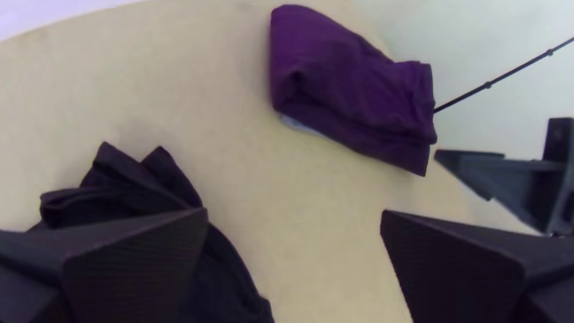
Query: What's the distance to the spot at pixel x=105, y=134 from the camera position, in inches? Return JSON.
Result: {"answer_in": 10.5}
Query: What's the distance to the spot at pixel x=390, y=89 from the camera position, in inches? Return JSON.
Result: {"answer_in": 17.7}
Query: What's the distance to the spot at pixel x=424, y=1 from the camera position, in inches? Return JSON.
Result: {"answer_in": 58.4}
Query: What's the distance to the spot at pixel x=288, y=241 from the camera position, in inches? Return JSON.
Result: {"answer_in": 13.7}
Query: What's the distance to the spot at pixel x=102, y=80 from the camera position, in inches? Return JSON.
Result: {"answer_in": 10.9}
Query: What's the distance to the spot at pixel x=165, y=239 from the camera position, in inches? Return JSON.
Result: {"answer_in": 3.1}
